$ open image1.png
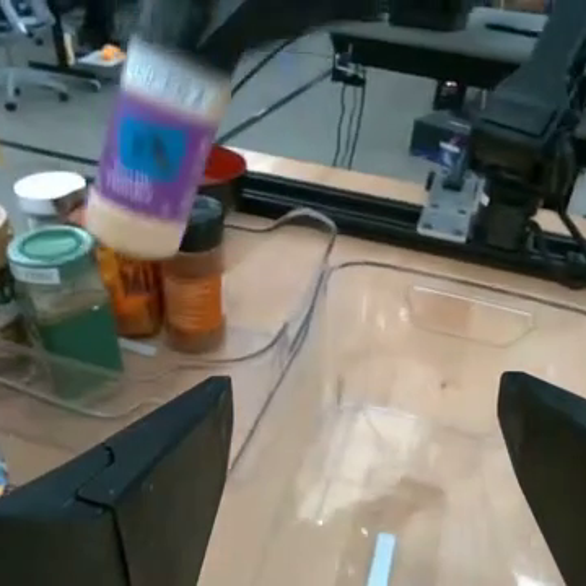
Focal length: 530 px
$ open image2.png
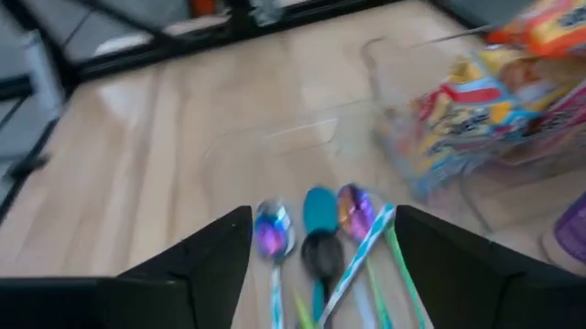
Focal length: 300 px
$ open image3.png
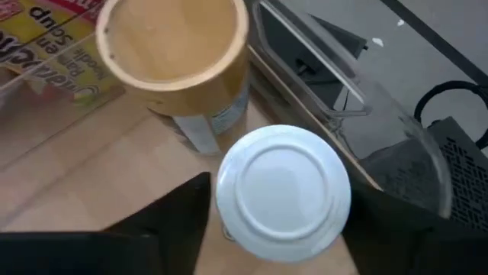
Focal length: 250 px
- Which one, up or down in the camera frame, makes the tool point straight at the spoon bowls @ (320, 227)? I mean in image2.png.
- Down
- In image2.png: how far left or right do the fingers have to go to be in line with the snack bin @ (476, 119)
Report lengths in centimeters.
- Right: 15.4 centimetres
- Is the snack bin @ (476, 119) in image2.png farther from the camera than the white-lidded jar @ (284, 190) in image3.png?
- Yes
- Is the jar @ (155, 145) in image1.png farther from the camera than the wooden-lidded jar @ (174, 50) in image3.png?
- Yes
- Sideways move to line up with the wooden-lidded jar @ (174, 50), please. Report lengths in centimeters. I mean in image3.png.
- Left: 3.9 centimetres
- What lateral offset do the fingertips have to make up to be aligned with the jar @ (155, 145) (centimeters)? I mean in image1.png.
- Left: 7.5 centimetres
